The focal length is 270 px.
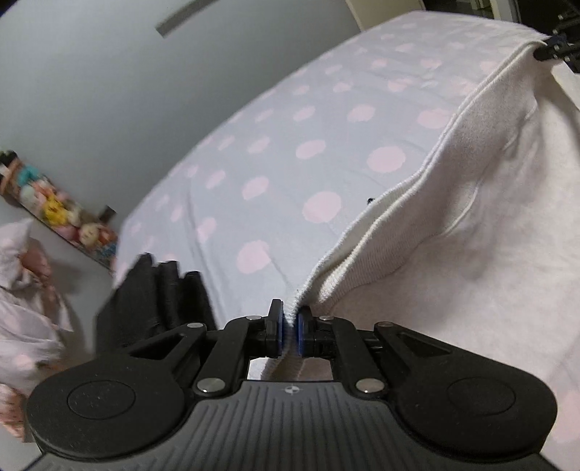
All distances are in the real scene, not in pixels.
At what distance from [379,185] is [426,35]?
0.701m

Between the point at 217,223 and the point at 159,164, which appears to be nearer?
the point at 217,223

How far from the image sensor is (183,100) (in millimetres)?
1421

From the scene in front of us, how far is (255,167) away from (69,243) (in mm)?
1707

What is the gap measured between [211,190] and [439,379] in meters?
0.666

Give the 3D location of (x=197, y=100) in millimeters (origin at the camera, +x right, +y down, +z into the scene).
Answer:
(-580, -881, 1454)

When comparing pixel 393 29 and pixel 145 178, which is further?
pixel 145 178

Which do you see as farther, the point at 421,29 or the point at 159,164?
the point at 159,164

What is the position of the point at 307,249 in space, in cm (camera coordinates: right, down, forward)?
(2.6, 1.2, 40.1)

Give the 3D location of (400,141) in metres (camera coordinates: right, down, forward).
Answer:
(0.193, -0.176, 0.425)

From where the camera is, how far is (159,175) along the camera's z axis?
164.0cm

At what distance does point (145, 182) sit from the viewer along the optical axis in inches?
64.13

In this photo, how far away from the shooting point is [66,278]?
125.4 cm

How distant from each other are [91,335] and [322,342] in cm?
166.9

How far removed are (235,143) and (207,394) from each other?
0.778 m

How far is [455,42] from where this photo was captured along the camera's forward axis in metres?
0.514

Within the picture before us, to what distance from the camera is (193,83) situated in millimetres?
1379

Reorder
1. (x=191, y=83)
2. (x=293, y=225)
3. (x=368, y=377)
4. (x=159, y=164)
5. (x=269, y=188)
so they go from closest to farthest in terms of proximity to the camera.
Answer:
(x=368, y=377) → (x=293, y=225) → (x=269, y=188) → (x=191, y=83) → (x=159, y=164)

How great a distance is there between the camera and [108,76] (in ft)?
3.640

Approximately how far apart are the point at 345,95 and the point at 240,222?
0.414 metres

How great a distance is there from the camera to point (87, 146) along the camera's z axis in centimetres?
129.5

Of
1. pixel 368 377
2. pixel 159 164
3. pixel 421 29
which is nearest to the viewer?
pixel 368 377

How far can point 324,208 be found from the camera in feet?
1.407
